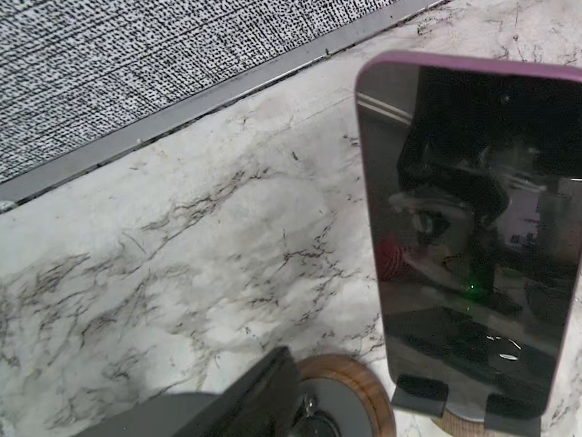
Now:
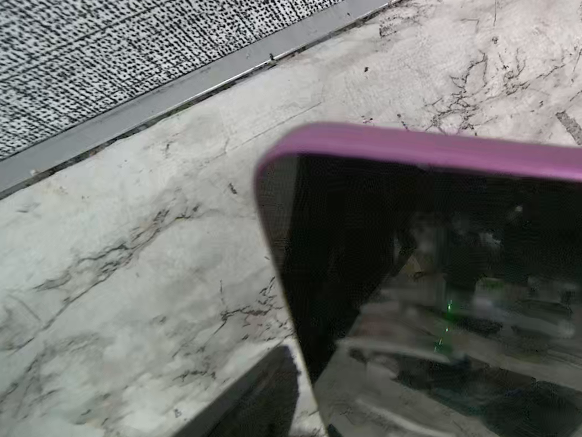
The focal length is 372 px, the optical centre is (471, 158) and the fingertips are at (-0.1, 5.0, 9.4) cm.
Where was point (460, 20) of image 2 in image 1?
[486, 21]
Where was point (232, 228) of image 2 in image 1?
[294, 187]
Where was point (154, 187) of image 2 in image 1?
[233, 153]
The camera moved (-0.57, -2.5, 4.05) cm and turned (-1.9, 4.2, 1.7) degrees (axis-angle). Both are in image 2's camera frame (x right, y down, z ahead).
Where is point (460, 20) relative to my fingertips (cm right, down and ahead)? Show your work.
Match in image 1: (486, 21)
Lens distortion: small, but non-square pixels can throw off triangulation
Depth by eye ≈ 27.3 cm
Right of the camera ≈ -0.9 cm
Down from the camera ≈ -9.4 cm
From the fingertips = (right, down, depth) - fingertips = (-0.9, -9.4, 27.3) - (-0.1, 5.0, 9.4) = (-0.8, -14.4, 17.9) cm
Is that point where the fingertips would close? no
